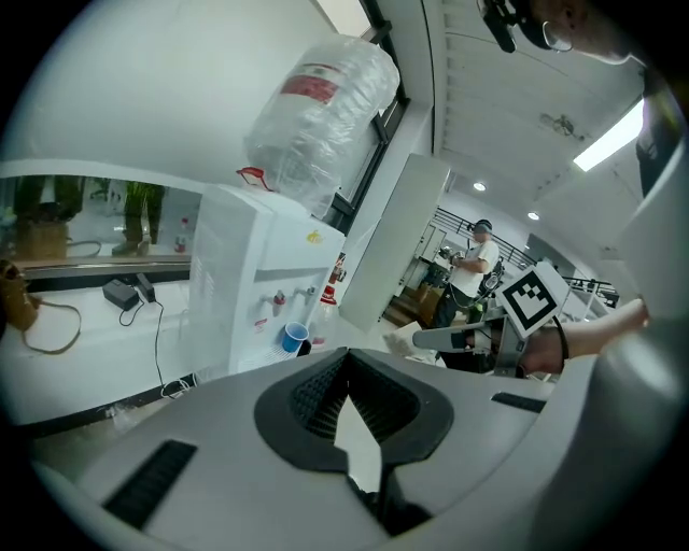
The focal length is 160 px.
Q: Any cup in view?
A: Yes.
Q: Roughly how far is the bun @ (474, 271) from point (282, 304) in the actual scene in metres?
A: No bun in view, so I can't say.
